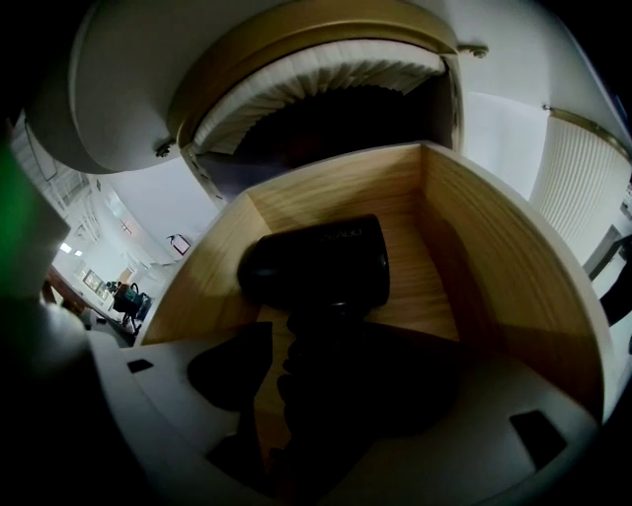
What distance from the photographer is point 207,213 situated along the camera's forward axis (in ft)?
2.893

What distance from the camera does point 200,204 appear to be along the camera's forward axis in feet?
2.714

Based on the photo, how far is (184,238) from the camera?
3.724 ft
